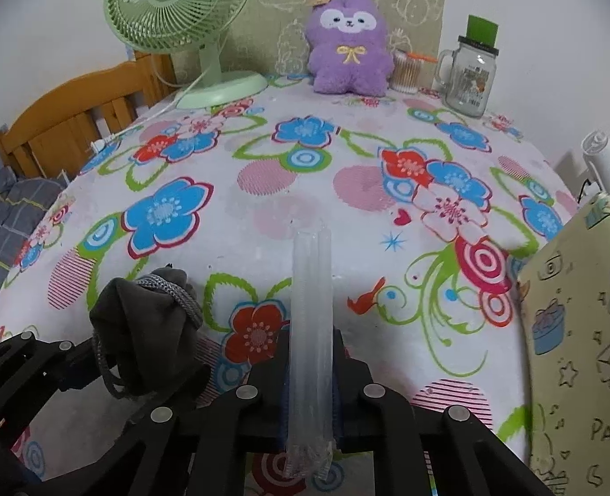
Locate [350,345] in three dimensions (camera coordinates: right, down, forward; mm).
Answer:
(24, 51, 138)

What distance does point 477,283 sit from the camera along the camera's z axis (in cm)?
16.0

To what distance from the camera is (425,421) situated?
63mm

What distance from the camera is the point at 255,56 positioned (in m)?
0.463

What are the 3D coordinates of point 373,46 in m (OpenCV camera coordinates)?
(0.106, -0.322, 0.340)

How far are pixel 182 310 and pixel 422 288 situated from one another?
0.136 m

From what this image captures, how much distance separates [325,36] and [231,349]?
1.476 ft

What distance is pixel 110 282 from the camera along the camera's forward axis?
0.286 ft

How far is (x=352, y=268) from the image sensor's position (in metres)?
0.170

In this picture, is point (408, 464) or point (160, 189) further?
point (160, 189)

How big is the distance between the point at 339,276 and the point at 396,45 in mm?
513

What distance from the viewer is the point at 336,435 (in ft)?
0.205

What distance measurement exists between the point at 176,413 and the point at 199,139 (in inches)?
12.19

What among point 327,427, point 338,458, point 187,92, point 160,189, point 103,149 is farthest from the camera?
point 187,92

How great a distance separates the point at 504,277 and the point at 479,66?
14.46 inches

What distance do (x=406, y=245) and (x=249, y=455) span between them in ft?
0.527

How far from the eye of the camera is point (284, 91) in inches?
15.97

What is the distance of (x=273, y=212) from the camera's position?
0.205m

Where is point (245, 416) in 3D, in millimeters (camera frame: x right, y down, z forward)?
(-17, 48, 66)

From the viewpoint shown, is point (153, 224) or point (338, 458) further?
point (153, 224)

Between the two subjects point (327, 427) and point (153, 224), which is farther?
point (153, 224)

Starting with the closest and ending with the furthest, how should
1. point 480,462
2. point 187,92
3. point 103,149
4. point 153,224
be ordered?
point 480,462, point 153,224, point 103,149, point 187,92

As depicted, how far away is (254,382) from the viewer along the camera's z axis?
82 millimetres
